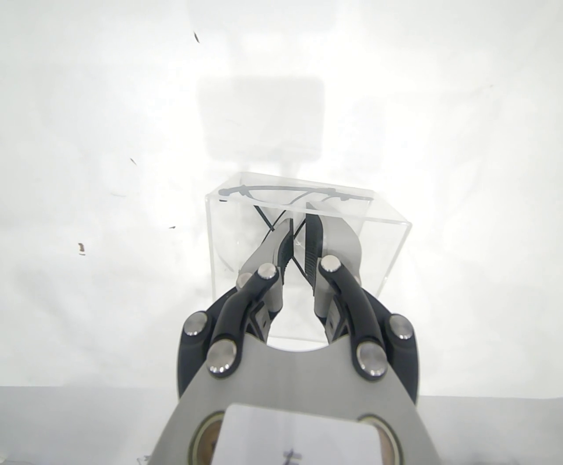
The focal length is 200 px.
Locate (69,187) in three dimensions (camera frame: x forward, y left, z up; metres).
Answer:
(0.127, 0.149, 0.020)

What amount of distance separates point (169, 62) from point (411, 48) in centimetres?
11.8

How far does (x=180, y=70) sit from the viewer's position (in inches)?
3.88

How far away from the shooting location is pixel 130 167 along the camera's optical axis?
4.75 inches

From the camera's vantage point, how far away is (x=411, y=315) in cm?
17.9

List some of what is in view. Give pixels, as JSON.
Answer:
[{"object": "small clear box", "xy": [386, 247]}, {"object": "black zip tie", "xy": [281, 188]}]

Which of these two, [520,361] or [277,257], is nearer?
[277,257]

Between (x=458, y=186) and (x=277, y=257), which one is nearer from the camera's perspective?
(x=277, y=257)

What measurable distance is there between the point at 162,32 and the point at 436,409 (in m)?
0.42

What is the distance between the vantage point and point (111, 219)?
0.451 ft

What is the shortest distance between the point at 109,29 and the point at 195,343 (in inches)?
5.66

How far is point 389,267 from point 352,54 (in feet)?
0.46

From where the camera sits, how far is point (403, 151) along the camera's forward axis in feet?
0.38

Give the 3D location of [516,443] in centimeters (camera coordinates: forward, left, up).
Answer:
(25.2, -29.1, -30.0)

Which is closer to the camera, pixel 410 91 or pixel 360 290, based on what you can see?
pixel 360 290

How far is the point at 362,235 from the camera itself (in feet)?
0.46

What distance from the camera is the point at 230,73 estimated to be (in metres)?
0.10

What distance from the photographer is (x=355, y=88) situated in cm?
10.1
